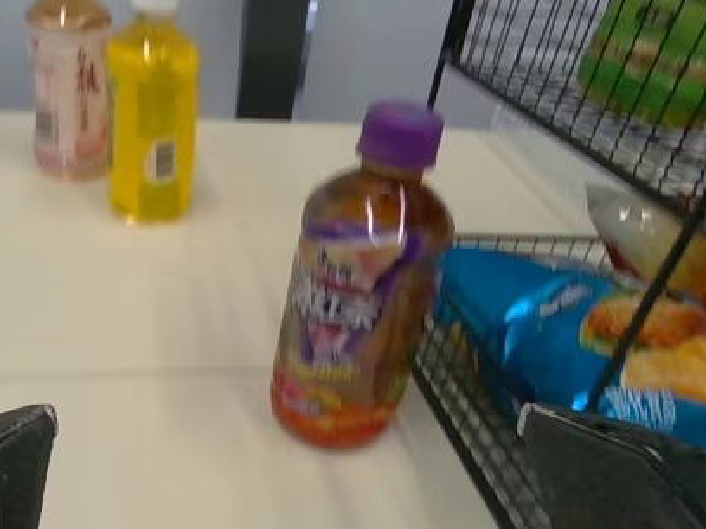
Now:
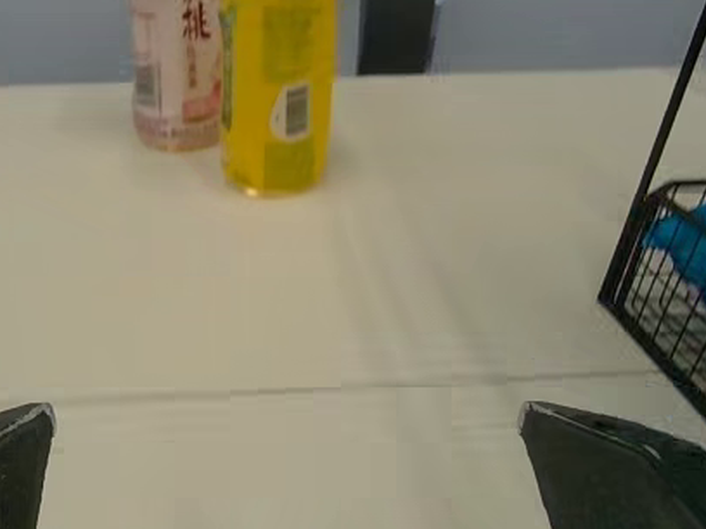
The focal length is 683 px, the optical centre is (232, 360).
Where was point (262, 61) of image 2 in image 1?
[137, 122]
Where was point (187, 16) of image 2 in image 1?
[81, 74]
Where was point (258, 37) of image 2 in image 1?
[134, 104]
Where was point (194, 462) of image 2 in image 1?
[73, 423]
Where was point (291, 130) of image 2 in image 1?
[160, 174]
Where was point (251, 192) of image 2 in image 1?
[130, 219]
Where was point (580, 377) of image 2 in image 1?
hidden
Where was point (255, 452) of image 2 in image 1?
[117, 417]
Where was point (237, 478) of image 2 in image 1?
[103, 434]
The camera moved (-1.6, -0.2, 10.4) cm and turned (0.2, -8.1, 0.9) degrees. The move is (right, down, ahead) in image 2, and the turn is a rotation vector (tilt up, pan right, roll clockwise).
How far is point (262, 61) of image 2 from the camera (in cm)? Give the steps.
In image 1: (137, 122)
Lens distortion: small
With the camera's turn undone = (137, 122) rotated by (-0.2, 8.1, -0.9) degrees = (231, 128)
Parallax in y = 128 - 61 = 67 px
Pixels from centre = 128 - 360 = -232 px
Depth = (focal length * move down - pixels from centre * move ahead) / parallax = (683 * (-0.2) - (-232) * 10.4) / 67 = (-136.6 - (-2412.8)) / 67 = 2276.2 / 67 = 34.0 cm
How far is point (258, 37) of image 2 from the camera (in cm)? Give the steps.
In image 1: (134, 104)
Lens distortion: small
With the camera's turn undone = (134, 104) rotated by (-0.2, 8.1, -0.9) degrees = (227, 110)
Parallax in y = 110 - 37 = 73 px
Pixels from centre = 110 - 360 = -250 px
Depth = (focal length * move down - pixels from centre * move ahead) / parallax = (683 * (-0.2) - (-250) * 10.4) / 73 = (-136.6 - (-2600)) / 73 = 2463.4 / 73 = 33.7 cm
